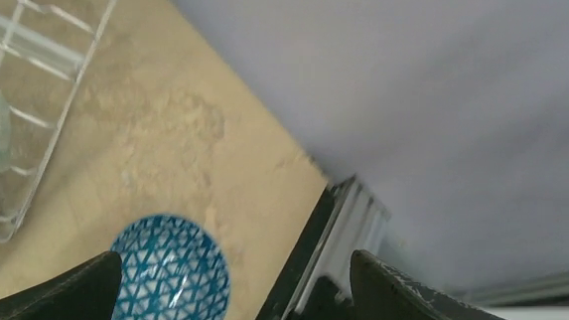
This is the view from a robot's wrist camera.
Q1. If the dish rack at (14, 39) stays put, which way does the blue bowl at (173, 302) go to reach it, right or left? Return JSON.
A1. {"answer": "left"}

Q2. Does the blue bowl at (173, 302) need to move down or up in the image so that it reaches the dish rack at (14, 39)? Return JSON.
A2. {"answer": "up"}

